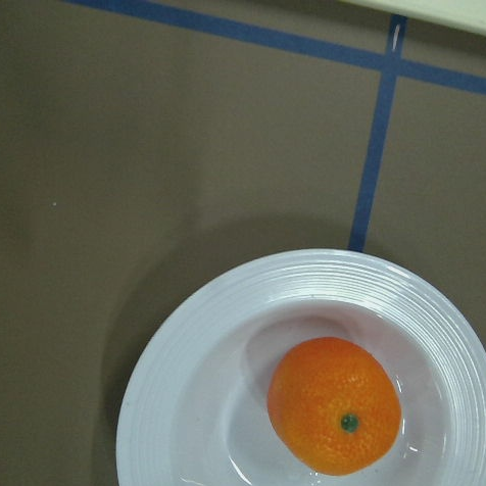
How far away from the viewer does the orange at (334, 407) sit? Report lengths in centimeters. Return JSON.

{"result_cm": 24.0}

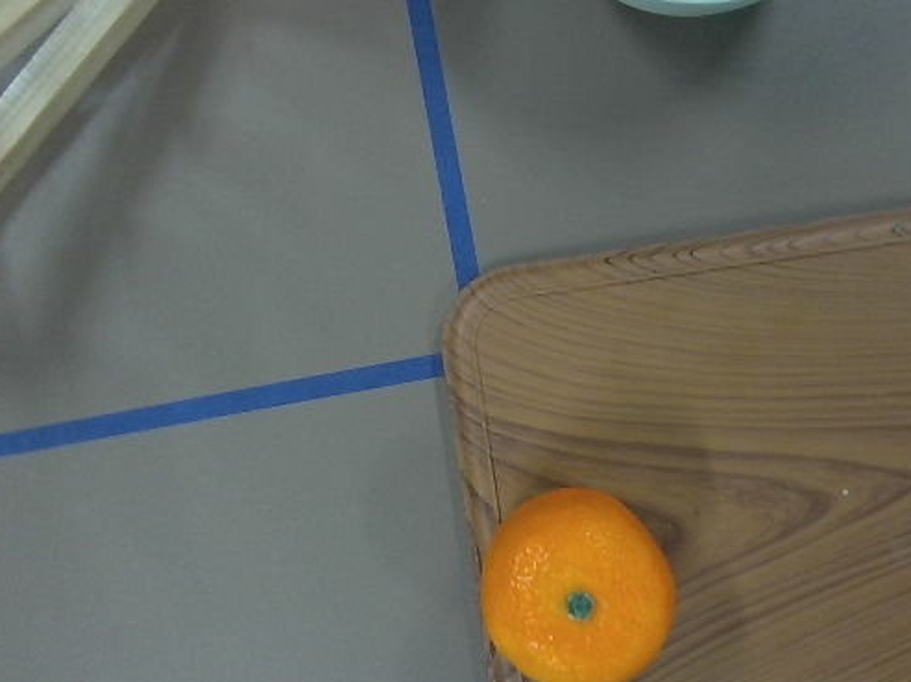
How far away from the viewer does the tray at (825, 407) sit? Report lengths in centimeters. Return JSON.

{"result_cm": 34.2}

